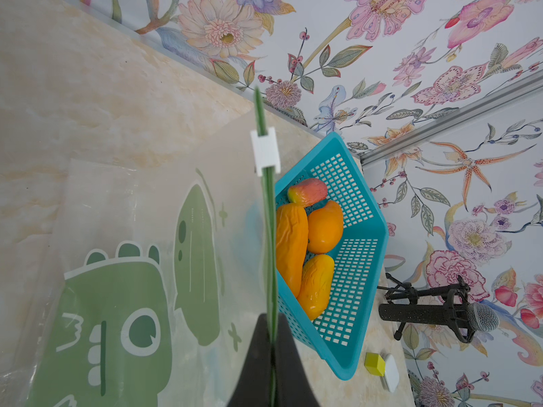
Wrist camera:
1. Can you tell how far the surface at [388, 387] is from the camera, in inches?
20.9 in
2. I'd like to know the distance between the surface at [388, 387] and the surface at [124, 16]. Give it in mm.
855 mm
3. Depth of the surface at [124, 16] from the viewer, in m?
0.351 m
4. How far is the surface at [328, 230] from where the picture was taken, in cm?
44.5 cm
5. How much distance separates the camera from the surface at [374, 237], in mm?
534 mm
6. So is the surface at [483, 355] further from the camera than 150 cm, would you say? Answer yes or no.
No
